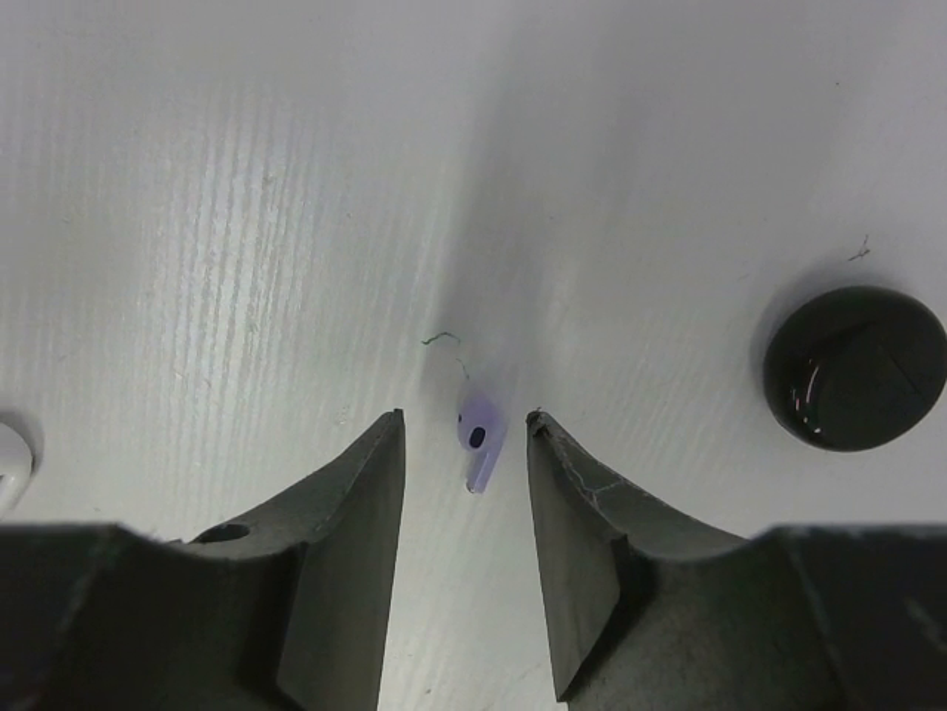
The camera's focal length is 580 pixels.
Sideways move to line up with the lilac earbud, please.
Looks like 4 mm right.
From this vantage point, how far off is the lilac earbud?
About 176 mm.
